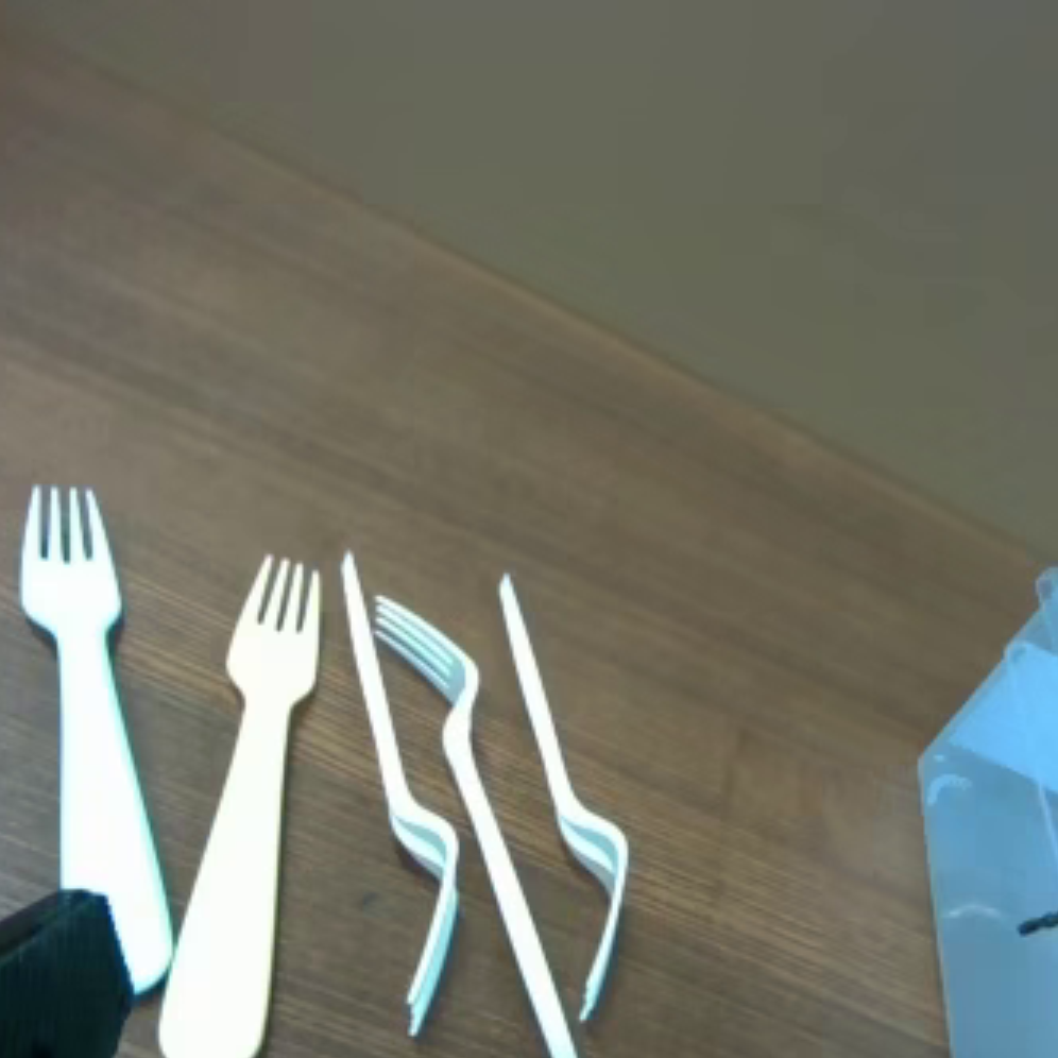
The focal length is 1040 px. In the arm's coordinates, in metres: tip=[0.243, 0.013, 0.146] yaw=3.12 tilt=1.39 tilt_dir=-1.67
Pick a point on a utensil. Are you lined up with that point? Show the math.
Utensil: at (218, 992)
Spot straight below the gripper: below the image
Gap right in the image ≈ -0.025 m
Gap up in the image ≈ 0.073 m
Image right, in the arm's axes = (cos(yaw), sin(yaw)) = (cos(3.12), sin(3.12)) = (-1.000, 0.022)
Image up, in the arm's axes = (-sin(yaw), cos(yaw)) = (-0.022, -1.000)
Move = gap right × image right + gap up × image up = -0.025 × (-1.000, 0.022) + 0.073 × (-0.022, -1.000) = (0.023, -0.074) m
Target = tip + move = (0.243, 0.013) + (0.023, -0.074) = (0.266, -0.061) m
Distance to move = √(0.023² + (-0.074)²) = 0.077 m
Lined up (within 0.02 m)? 0.077 ≥ 0.02, so no
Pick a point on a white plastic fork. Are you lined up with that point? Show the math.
White plastic fork: at (422, 830)
Spot straight below the gripper: below the image
Gap right in the image ≈ 0.013 m
Gap up in the image ≈ 0.131 m
Image right, in the arm's axes = (cos(yaw), sin(yaw)) = (cos(3.12), sin(3.12)) = (-1.000, 0.022)
Image up, in the arm's axes = (-sin(yaw), cos(yaw)) = (-0.022, -1.000)
Move = gap right × image right + gap up × image up = 0.013 × (-1.000, 0.022) + 0.131 × (-0.022, -1.000) = (-0.016, -0.131) m
Target = tip + move = (0.243, 0.013) + (-0.016, -0.131) = (0.227, -0.118) m
Distance to move = √((-0.016)² + (-0.131)²) = 0.132 m
Lined up (within 0.02 m)? 0.132 ≥ 0.02, so no
